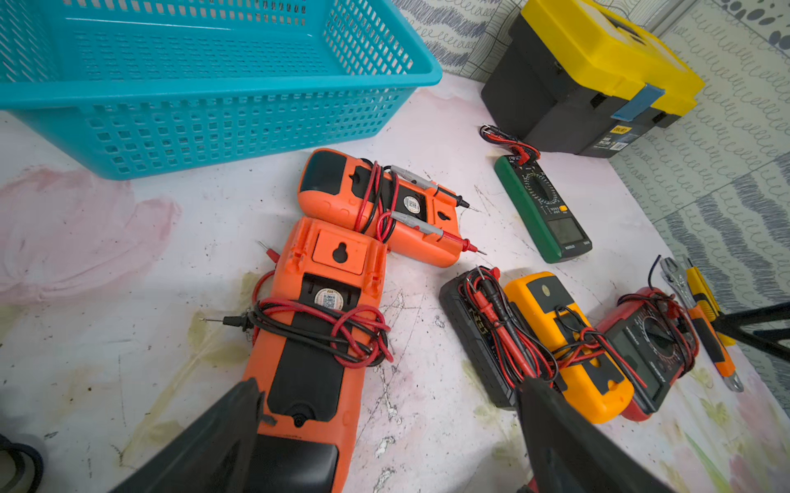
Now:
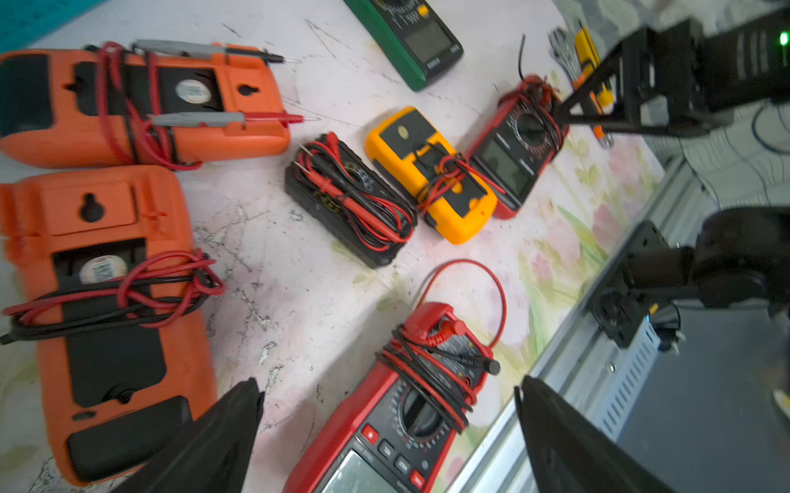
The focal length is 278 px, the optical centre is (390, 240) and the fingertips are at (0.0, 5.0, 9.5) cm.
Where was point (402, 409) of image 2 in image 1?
out of view
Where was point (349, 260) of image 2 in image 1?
[474, 386]
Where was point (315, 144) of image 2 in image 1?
[486, 272]
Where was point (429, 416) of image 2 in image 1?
out of view
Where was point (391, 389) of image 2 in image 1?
out of view
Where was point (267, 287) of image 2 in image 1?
[402, 376]
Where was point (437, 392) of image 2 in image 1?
out of view
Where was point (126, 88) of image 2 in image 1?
[379, 189]
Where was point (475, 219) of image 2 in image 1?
[614, 401]
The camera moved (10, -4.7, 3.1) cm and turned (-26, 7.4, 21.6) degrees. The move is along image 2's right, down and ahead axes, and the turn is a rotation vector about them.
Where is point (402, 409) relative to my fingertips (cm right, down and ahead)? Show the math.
Match in image 1: out of view, so can't triangulate
Depth ≈ 19.8 cm
Right of the camera ≈ 0.9 cm
Down from the camera ≈ 11.3 cm
From the fingertips = (right, down, depth) - fingertips = (0.9, 11.3, 19.8) - (0.0, 5.0, 9.5) = (0.9, 6.3, 10.3) cm
Would the fingertips close on that exact spot? no
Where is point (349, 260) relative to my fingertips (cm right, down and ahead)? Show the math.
Match in image 1: (474, 386)
Lens distortion: small
With the camera's turn undone = (474, 386) rotated by (26, -7.4, -21.6) degrees = (450, 220)
Parallax in x = 450 - 349 = 101 px
Pixels from centre = 450 - 390 = 60 px
Depth = (focal length · move right - pixels from centre · move ahead) / parallax = (278 · 10 - 60 · 3.1) / 101 = (2780 - 186) / 101 = 2594 / 101 = 25.7 cm
Right of the camera = (x - centre x) · depth / focal length = (349 - 390) · 25.7 / 278 = -3.8 cm
Down from the camera = (y - centre y) · depth / focal length = (260 - 240) · 25.7 / 278 = 1.8 cm
From the fingertips = (right, down, depth) - fingertips = (-3.8, 1.8, 25.7) - (0.0, 5.0, 9.5) = (-3.8, -3.2, 16.2) cm
Would the fingertips close on that exact spot? no
